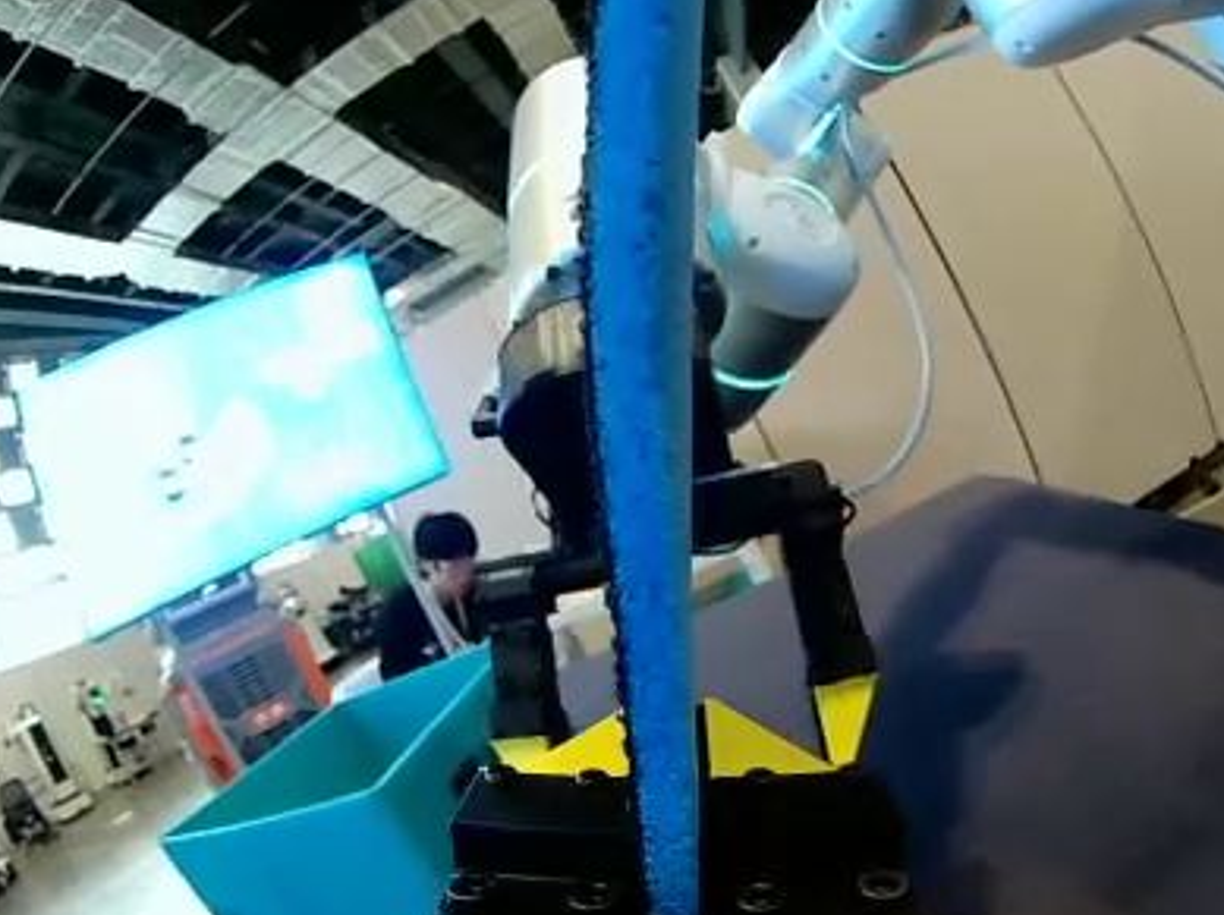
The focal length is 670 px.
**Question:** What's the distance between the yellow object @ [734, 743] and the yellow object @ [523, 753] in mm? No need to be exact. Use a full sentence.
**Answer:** The distance from the yellow object @ [734, 743] to the yellow object @ [523, 753] is 129 mm.

